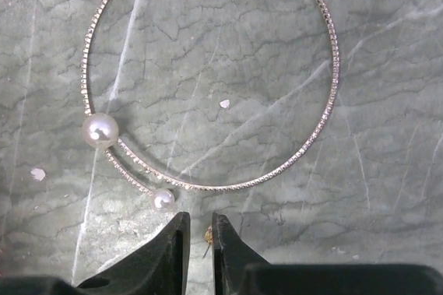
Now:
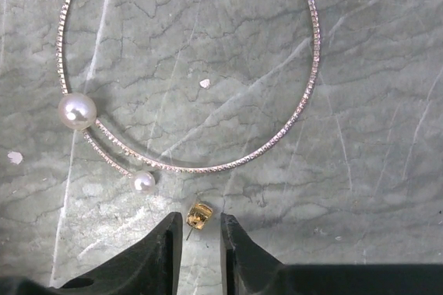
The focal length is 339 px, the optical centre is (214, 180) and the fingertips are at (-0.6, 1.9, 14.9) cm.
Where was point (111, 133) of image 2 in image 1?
[132, 151]
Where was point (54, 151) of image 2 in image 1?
[75, 168]
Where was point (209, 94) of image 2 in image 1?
[228, 114]
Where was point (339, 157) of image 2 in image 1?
[357, 177]
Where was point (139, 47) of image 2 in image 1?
[161, 69]
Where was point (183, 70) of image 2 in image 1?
[204, 91]
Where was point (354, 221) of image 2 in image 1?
[372, 240]
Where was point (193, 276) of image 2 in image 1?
[210, 293]
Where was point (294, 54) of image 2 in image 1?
[313, 75]
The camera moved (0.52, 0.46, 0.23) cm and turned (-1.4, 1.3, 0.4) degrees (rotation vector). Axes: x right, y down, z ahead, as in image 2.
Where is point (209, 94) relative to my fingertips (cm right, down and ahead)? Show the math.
In image 1: (228, 114)
Lens distortion: small, but the parallax is too slight for a reliable depth
Estimated depth: about 14.7 cm
Right of the camera = (x - centre x) * depth / focal length = (209 - 214) * 14.7 / 339 = -0.2 cm
Down from the camera = (y - centre y) * depth / focal length = (94 - 180) * 14.7 / 339 = -3.7 cm
Offset = (right, down, depth) - fingertips = (-0.2, -3.7, 14.7) - (-0.6, 1.9, 14.9) = (0.4, -5.6, -0.2) cm
Is that point where the fingertips would close? no
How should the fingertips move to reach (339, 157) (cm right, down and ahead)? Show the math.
In image 1: (357, 177)
Lens distortion: small
Without the rotation = (357, 177) rotated by (1.4, -1.3, -0.4) degrees = (348, 168)
Parallax in y = 168 - 157 = 11 px
Pixels from centre = 168 - 180 = -12 px
Depth = (focal length * move down - pixels from centre * move ahead) / parallax = (339 * 0.46 - (-12) * 0.23) / 11 = (155.94 - (-2.76)) / 11 = 158.7 / 11 = 14.4 cm
Right of the camera = (x - centre x) * depth / focal length = (339 - 214) * 14.4 / 339 = 5.3 cm
Down from the camera = (y - centre y) * depth / focal length = (157 - 180) * 14.4 / 339 = -1.0 cm
Offset = (right, down, depth) - fingertips = (5.3, -1.0, 14.4) - (-0.6, 1.9, 14.9) = (5.9, -2.9, -0.5) cm
Is that point where the fingertips would close? no
